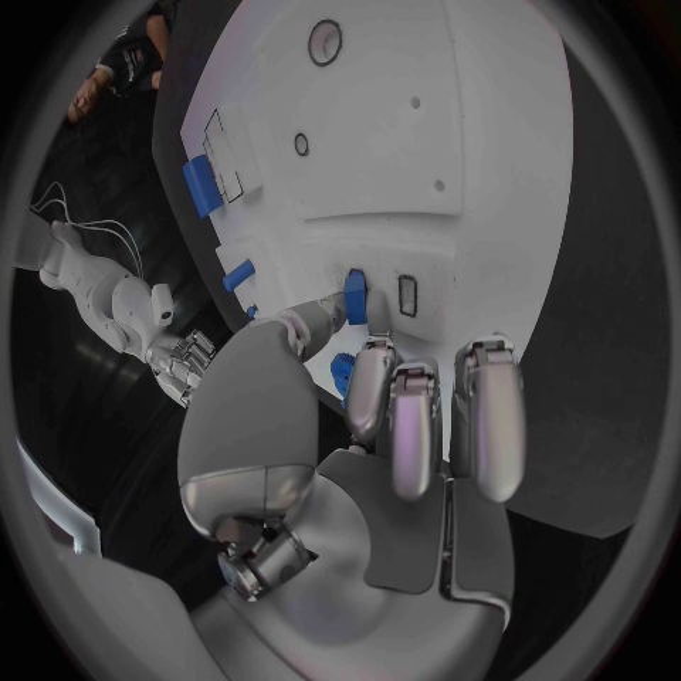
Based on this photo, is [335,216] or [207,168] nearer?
[335,216]

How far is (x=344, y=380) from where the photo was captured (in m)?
0.211

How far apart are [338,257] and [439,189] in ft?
0.249

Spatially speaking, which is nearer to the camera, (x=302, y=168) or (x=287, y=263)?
(x=302, y=168)

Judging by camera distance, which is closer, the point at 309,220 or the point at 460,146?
the point at 460,146

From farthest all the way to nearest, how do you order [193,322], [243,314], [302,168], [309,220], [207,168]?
[193,322], [243,314], [207,168], [309,220], [302,168]

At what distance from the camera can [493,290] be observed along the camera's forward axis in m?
0.083

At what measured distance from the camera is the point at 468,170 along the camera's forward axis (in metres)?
0.062

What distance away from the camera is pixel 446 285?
9.4 centimetres

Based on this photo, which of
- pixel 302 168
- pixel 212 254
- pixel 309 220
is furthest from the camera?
pixel 212 254

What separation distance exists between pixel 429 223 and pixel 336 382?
16.8cm

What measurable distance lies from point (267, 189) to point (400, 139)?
124 mm

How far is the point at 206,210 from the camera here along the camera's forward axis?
0.176m

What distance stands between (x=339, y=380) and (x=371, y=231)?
0.140 metres

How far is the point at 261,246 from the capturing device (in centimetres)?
18.3

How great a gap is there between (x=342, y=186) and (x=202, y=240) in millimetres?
363

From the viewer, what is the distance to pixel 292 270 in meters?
0.184

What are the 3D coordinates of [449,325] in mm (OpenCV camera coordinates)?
(68, -9, 113)

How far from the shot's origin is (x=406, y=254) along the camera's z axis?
0.098m

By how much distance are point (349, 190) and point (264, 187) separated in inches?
3.81

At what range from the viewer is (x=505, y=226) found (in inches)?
2.50

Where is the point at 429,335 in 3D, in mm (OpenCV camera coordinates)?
(56, -4, 119)

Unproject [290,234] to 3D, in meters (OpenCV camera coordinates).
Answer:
(-0.046, -0.076, 0.158)
